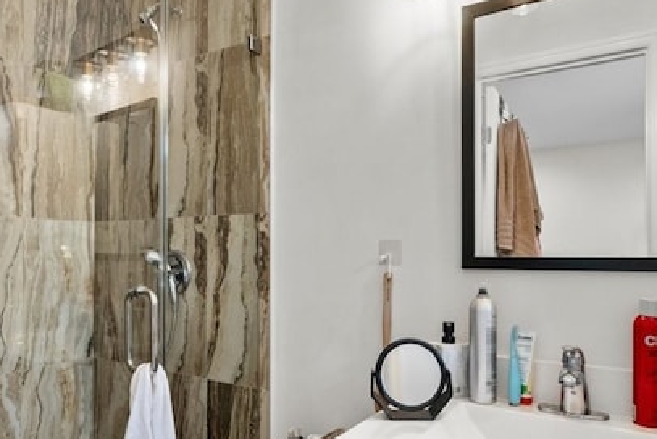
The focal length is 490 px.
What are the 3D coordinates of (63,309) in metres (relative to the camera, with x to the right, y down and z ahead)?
(-1.01, 0.35, 1.93)

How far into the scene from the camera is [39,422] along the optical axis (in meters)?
1.84

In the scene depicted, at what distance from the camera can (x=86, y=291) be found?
1915 millimetres

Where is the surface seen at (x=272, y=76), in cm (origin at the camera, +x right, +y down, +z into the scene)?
(-19, -49, 175)

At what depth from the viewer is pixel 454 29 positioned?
1.36 m

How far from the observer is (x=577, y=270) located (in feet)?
3.77

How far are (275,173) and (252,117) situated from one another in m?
0.21

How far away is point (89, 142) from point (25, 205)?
334 millimetres

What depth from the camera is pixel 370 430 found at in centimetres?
103

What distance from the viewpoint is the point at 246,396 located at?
5.41ft

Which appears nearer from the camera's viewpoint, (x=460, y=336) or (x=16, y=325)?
(x=460, y=336)

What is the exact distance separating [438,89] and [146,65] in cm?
98

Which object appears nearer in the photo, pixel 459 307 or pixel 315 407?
pixel 459 307

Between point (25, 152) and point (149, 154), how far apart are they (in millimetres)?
568

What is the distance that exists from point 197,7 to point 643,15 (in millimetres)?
1308

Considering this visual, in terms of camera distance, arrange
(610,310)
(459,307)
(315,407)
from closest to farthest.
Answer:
(610,310) < (459,307) < (315,407)

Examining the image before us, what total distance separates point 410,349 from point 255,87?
105cm

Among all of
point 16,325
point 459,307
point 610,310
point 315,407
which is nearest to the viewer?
point 610,310

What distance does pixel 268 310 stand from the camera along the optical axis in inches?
66.1

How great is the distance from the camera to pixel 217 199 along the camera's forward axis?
170 centimetres

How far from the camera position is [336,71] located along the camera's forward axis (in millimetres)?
1588

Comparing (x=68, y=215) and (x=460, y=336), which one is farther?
(x=68, y=215)

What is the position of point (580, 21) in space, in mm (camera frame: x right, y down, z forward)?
(604, -471, 1190)
